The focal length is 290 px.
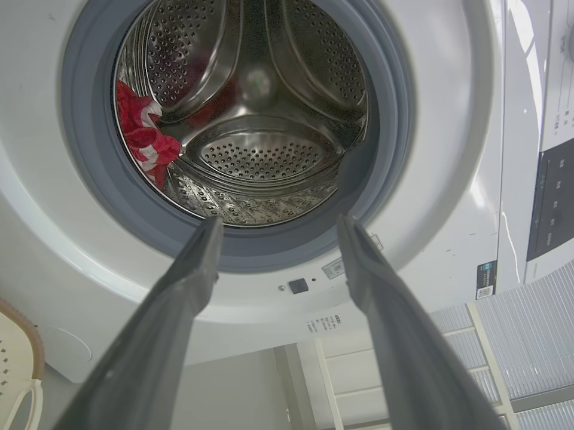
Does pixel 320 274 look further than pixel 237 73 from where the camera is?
No

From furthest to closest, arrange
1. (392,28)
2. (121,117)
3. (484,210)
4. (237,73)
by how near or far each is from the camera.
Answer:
(237,73)
(121,117)
(484,210)
(392,28)

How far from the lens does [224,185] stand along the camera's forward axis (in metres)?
0.727

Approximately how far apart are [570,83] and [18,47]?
50.3cm

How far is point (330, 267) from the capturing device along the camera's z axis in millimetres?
388

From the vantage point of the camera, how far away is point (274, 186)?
29.83 inches

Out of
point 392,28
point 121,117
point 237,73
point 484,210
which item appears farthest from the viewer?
point 237,73

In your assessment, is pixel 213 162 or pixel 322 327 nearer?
pixel 322 327

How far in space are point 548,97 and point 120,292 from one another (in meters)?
0.518

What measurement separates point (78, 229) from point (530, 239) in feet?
1.786

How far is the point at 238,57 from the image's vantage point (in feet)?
1.912

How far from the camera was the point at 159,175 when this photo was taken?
525mm

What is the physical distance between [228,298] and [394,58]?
13.74 inches

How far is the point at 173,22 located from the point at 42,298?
1.763ft

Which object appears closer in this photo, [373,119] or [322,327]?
[373,119]

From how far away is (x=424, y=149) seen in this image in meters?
0.301

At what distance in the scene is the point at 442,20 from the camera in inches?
9.40

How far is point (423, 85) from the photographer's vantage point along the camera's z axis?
26.8 cm

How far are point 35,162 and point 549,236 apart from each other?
0.598 meters

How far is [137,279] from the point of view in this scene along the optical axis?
0.390 metres

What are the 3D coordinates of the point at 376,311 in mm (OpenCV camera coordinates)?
(22, 24, 74)

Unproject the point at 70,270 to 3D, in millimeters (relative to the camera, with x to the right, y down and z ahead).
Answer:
(-266, 69, 356)

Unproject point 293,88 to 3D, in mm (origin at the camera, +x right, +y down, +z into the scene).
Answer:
(13, -271, 619)
